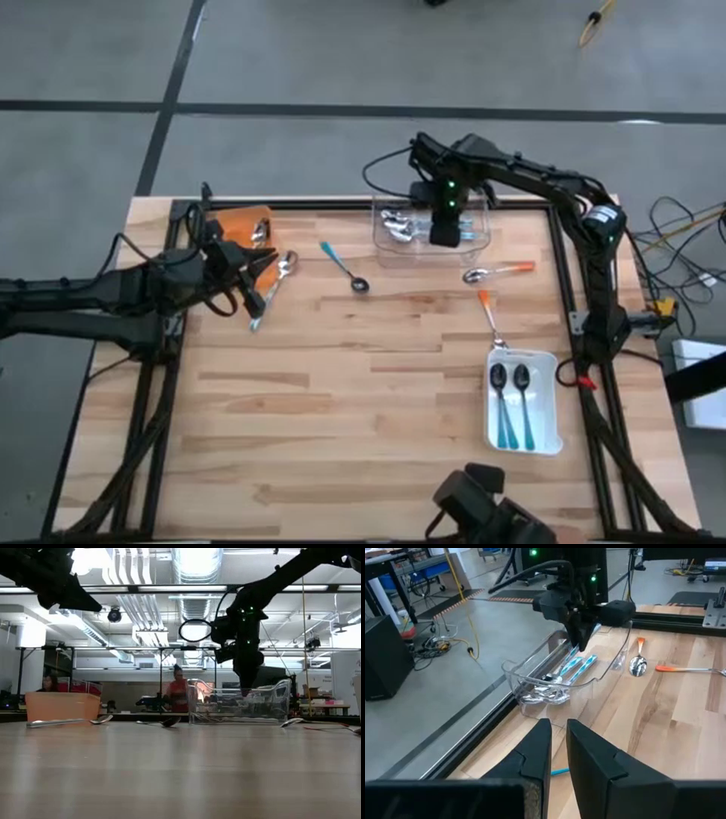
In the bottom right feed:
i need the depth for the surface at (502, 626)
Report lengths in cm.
Depth: 316cm.
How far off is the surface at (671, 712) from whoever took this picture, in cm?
Its depth is about 42cm.
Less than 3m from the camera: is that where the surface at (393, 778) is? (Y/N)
Y
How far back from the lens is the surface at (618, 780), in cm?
6cm.
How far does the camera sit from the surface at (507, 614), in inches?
The depth is 137in.
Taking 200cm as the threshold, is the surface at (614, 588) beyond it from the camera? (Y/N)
Y
